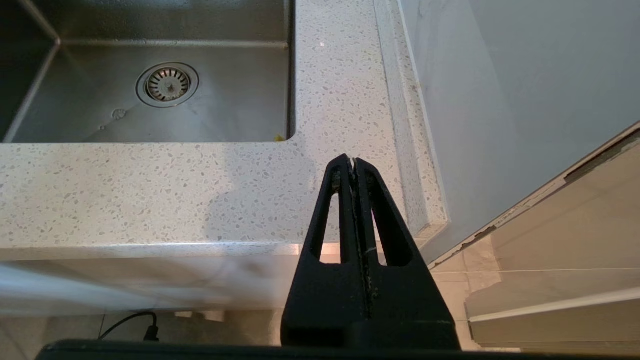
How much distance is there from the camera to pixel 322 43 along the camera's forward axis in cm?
36.0

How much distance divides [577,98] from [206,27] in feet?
2.042

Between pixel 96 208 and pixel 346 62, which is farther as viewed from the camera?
pixel 346 62

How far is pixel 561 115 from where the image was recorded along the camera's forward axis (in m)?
0.136

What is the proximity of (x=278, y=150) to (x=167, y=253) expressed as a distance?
13.6 centimetres

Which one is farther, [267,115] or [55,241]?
[267,115]

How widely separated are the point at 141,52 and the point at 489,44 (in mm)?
653

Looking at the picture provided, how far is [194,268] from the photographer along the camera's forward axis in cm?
33.3

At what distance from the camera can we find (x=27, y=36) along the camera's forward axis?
1.875ft

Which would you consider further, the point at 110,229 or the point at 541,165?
the point at 110,229

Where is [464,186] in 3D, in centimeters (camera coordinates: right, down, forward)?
(9.3, 0.5, 21.1)

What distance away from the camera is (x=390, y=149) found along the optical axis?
0.968 feet

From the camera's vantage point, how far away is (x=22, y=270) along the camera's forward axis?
32.3 cm

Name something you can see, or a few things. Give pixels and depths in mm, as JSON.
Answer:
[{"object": "sink", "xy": [165, 84], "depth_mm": 600}]

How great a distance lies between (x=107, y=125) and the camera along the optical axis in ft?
1.837

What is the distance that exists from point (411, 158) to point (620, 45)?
0.155m

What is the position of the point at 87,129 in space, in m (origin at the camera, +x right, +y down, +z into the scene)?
(-0.405, -0.085, 0.555)

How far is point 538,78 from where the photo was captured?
0.147 meters
